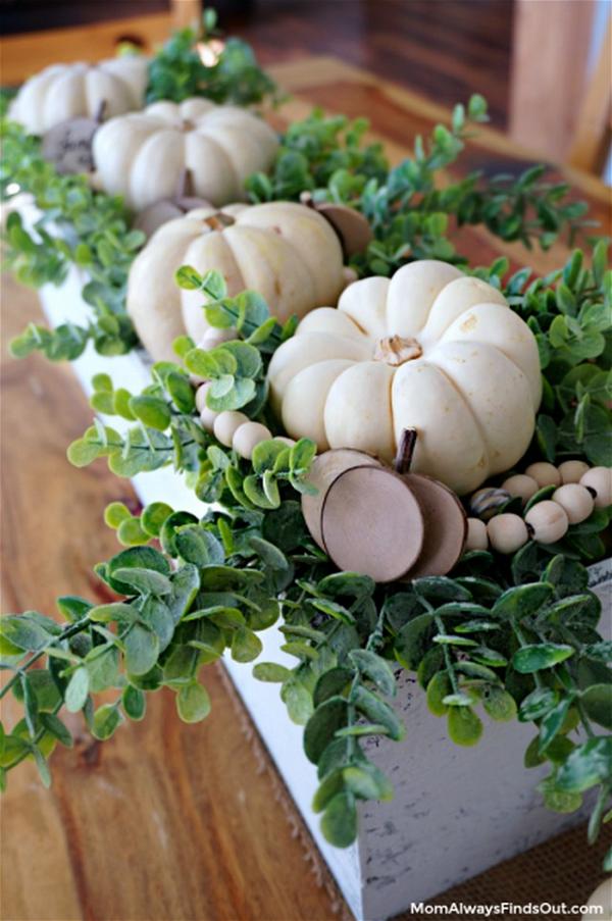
| deeper of the white pumpkin located at (414, 374) and the eucalyptus sprig located at (415, 190) | The eucalyptus sprig |
| front-most of the point at (133, 744), the wood slice ornament located at (384, 515) | The wood slice ornament located at (384, 515) |
| est. distance the point at (133, 744) to the wood slice ornament located at (384, 515) | 6.3 inches |
| farther of the point at (139, 731) and the point at (154, 626) | The point at (139, 731) |
| the green leaf located at (323, 726) z distance from camera | 14.5 inches |
